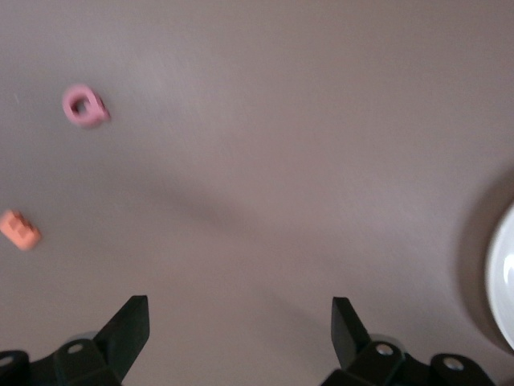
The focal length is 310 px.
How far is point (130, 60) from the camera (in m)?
0.278
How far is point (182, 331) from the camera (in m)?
0.295
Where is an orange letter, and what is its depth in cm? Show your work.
Location: (20, 230)
Opposite edges: (10, 239), (27, 220)
Size in pixels = √((27 − 10)² + (239 − 220)²) = 25 px
True size ≈ 2.3 cm
Distance = focal length × true size / size in pixels = 310 × 2.3 / 25 = 28.5 cm
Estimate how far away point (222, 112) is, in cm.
27.8
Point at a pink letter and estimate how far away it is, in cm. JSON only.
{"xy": [84, 107], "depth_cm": 28.1}
